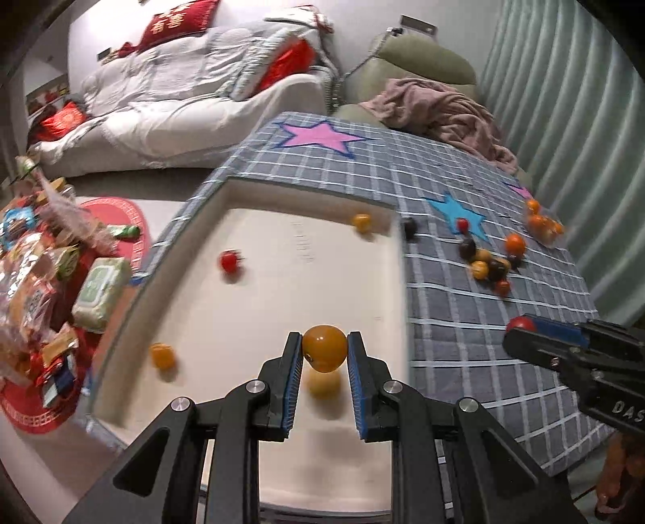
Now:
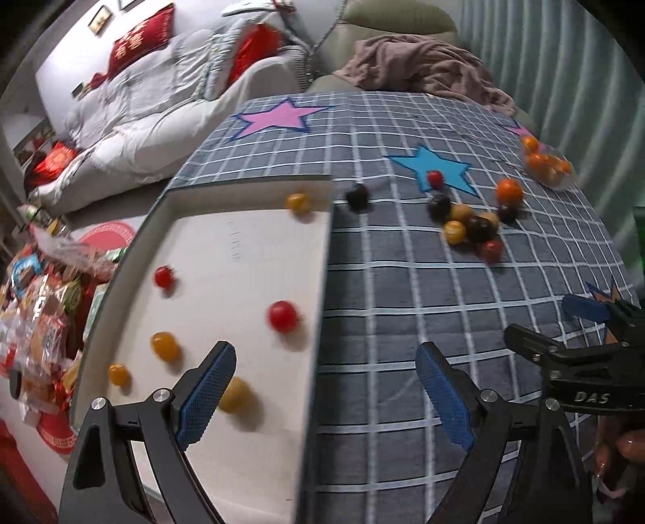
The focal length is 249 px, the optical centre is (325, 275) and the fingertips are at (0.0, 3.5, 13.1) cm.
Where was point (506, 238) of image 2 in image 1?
[510, 280]
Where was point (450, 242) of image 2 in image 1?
[475, 277]
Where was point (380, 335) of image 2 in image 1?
[433, 340]
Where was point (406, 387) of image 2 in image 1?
[452, 380]
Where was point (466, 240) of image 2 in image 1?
[487, 277]
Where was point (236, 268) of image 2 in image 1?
[306, 268]
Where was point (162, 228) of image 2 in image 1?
[218, 213]
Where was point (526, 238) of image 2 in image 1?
[524, 281]
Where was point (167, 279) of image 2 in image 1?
[233, 264]
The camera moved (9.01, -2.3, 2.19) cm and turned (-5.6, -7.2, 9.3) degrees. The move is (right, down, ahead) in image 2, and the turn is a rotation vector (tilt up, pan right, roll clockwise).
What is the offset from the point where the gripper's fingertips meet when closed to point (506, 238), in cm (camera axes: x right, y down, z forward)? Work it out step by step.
In image 1: (510, 280)
Lens distortion: too large to triangulate
Estimated depth ≈ 21.5 cm
Right of the camera ≈ 19.5 cm
Down from the camera ≈ -4.0 cm
From the fingertips = (right, down, depth) − fingertips = (19.5, -4.0, 21.5) − (0.0, 3.5, 13.1) = (19.5, -7.5, 8.4) cm
Between the fingers? no
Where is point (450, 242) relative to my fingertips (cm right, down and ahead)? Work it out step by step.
In image 1: (475, 277)
Lens distortion: too large to triangulate
Estimated depth ≈ 21.1 cm
Right of the camera ≈ 11.7 cm
Down from the camera ≈ -3.1 cm
From the fingertips = (right, down, depth) − fingertips = (11.7, -3.1, 21.1) − (0.0, 3.5, 13.1) = (11.7, -6.6, 8.0) cm
Between the fingers? no
